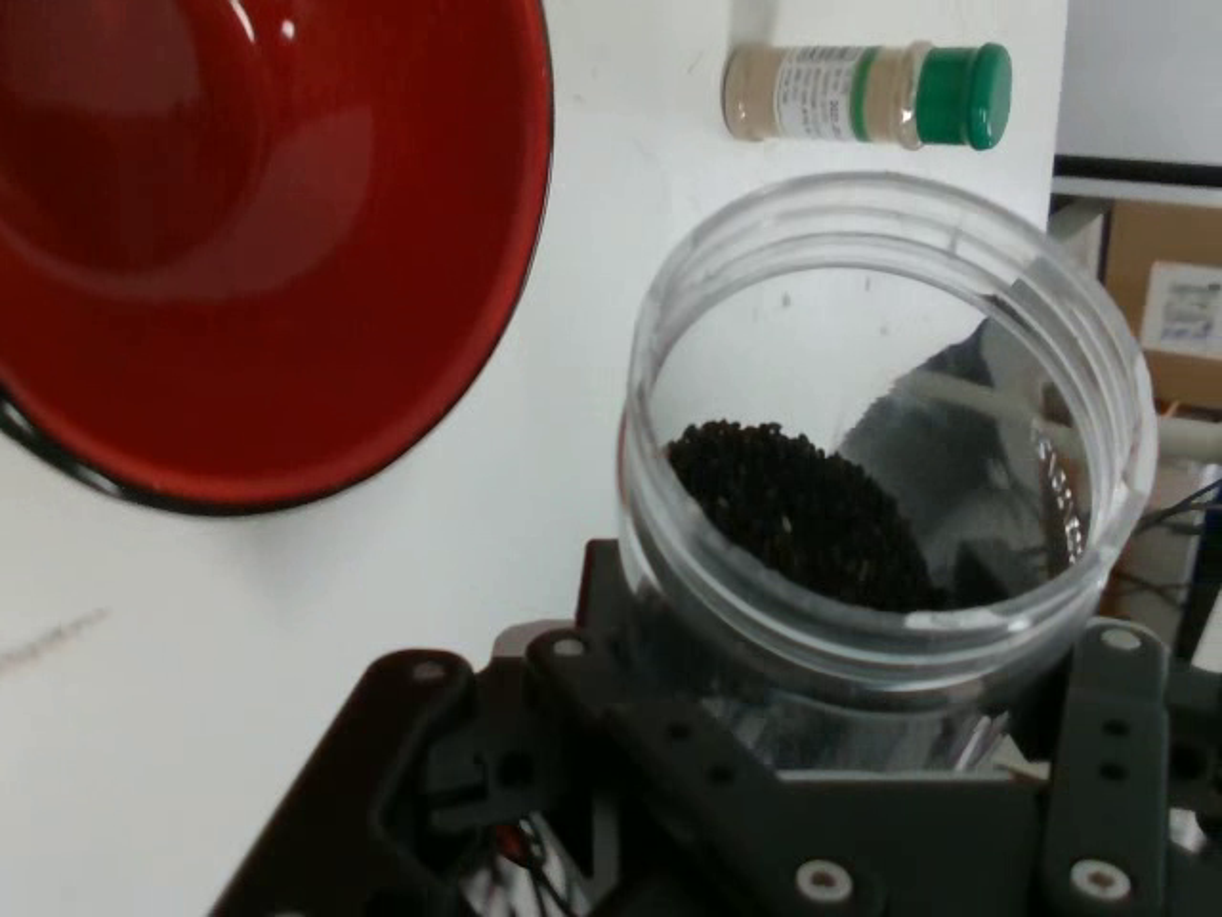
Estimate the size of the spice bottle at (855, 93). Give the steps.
True size ≈ 10.4 cm
Endpoints: (724, 90), (1008, 97)
Size in the image = √((1008 − 724)² + (97 − 90)²) = 284 px
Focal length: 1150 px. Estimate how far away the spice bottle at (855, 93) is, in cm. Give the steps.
Distance = focal length × true size ÷ size in the image = 1150 × 10.4 ÷ 284 = 42.1 cm
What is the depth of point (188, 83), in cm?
25.8
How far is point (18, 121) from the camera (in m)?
0.231
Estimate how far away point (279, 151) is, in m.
0.275
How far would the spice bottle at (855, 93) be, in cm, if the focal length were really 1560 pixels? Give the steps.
Distance = focal length × true size ÷ size in the image = 1560 × 10.4 ÷ 284 = 57.1 cm
